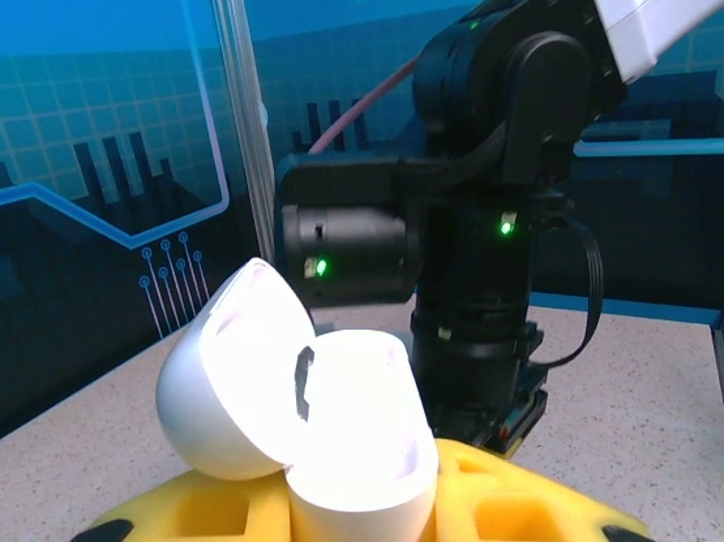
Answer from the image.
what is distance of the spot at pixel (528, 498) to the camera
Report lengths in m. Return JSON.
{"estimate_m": 0.068}
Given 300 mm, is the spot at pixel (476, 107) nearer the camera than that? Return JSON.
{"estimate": true}
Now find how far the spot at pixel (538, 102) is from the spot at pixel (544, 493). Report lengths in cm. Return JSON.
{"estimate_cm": 16.0}
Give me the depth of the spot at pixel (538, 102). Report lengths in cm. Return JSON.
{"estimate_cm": 19.1}
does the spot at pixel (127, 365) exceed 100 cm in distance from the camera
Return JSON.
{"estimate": false}
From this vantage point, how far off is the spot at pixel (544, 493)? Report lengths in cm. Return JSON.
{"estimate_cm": 6.7}
